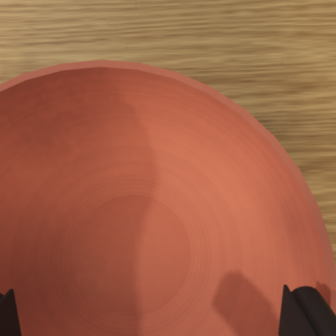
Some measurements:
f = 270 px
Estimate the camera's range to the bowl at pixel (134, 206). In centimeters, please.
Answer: About 17.1 centimeters from the camera.
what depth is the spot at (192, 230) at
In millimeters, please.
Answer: It's 165 millimeters away.
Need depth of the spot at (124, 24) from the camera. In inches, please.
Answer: Roughly 7.4 inches from the viewpoint.
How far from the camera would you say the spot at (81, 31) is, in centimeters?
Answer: Around 19.0 centimeters.
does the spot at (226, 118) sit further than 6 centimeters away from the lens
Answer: Yes.
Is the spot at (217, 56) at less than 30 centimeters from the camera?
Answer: Yes.
